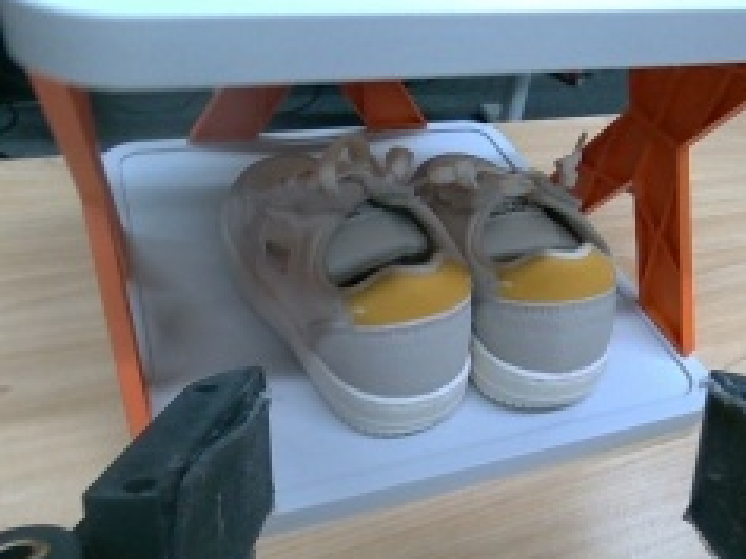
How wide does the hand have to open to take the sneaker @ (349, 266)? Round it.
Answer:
8 centimetres
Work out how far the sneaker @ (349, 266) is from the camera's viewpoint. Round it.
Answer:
24 centimetres
